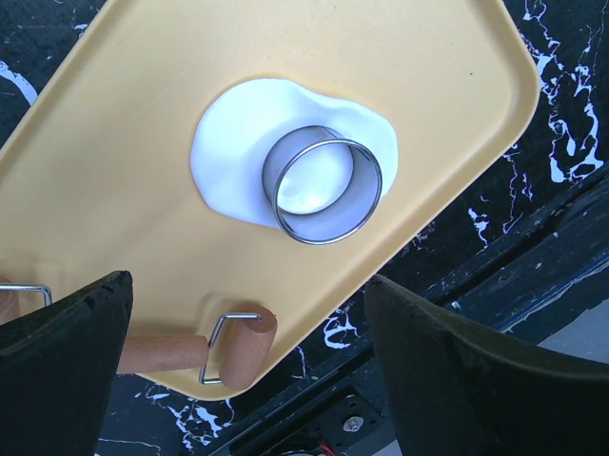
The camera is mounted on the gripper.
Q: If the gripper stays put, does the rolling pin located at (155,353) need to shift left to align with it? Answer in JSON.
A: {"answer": false}
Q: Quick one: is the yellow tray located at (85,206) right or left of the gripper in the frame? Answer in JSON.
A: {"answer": "left"}
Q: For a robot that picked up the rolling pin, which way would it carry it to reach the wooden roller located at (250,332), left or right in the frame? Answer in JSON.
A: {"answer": "right"}
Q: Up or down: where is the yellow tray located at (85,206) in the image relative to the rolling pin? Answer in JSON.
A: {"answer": "up"}
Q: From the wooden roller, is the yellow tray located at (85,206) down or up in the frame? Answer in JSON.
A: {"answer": "up"}
